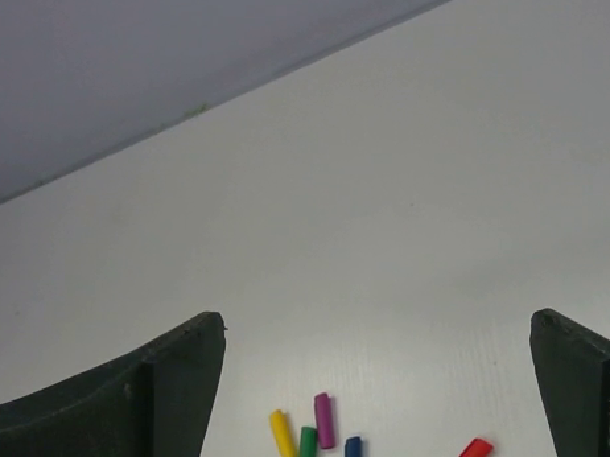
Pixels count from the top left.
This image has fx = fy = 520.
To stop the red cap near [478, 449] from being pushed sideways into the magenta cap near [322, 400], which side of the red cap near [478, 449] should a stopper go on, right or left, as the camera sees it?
left
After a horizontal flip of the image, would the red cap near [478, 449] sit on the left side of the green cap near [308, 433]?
yes
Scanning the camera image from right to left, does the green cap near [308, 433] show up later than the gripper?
yes
